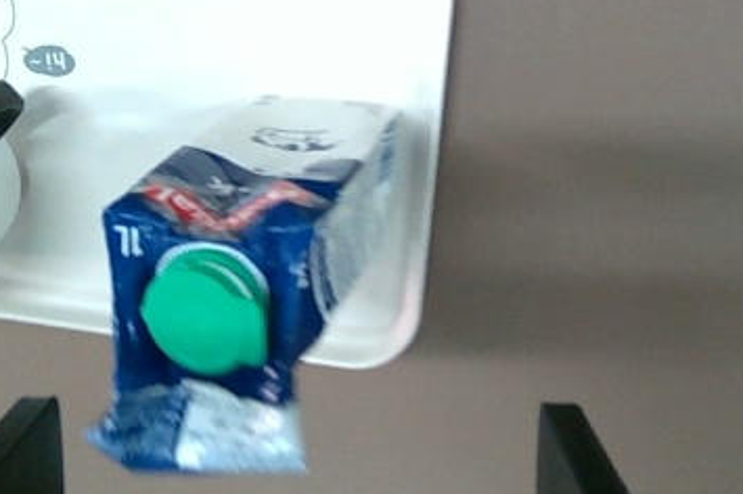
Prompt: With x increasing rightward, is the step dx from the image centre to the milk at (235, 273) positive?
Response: No

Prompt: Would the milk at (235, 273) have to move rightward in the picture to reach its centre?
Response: Yes

